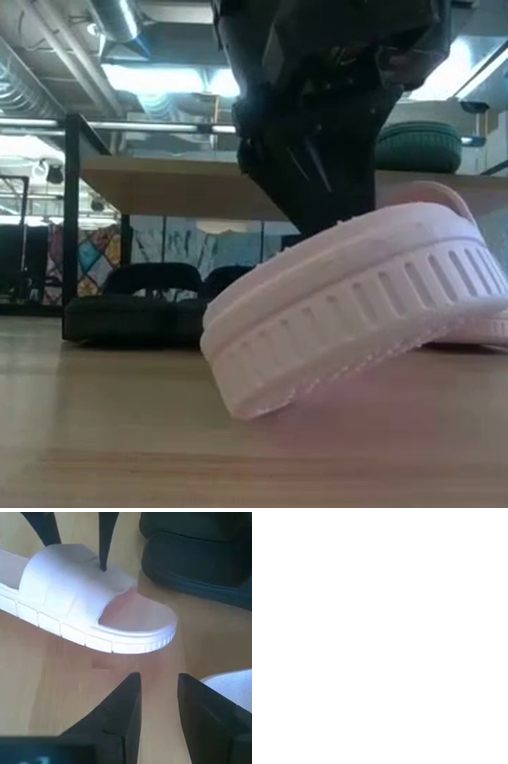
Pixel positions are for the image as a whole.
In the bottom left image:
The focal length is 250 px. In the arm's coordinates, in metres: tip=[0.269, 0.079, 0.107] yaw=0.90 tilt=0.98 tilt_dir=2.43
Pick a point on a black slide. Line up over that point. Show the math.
Black slide: pixel (224, 569)
Where the gripper would land: (143, 753)
Offset right in the picture ≈ 0.102 m
Offset up in the picture ≈ 0.210 m
Picture right, in the arm's axes = (cos(yaw), sin(yaw)) = (cos(0.90), sin(0.90)) = (0.622, 0.783)
Picture up, in the arm's axes = (-sin(yaw), cos(yaw)) = (-0.783, 0.622)
Move = offset right * picture right + offset up * picture up = 0.102 * (0.622, 0.783) + 0.210 * (-0.783, 0.622) = (-0.101, 0.210) m
Target = tip + move = (0.269, 0.079) + (-0.101, 0.210) = (0.168, 0.289) m
Length of the move = sqrt((-0.101)^2 + 0.210^2) = 0.233 m
Lined up to begin with (within 0.02 m)? 0.233 >= 0.02, so no
